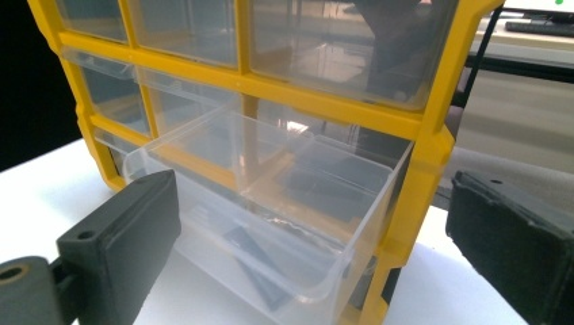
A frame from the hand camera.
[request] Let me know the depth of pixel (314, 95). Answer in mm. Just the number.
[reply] 179
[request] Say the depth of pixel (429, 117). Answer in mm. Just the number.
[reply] 145
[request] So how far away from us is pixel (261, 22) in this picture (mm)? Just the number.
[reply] 183
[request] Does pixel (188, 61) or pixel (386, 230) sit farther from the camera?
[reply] pixel (188, 61)
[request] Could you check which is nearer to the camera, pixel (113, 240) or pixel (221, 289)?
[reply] pixel (113, 240)
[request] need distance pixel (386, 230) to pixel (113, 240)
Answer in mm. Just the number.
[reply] 169
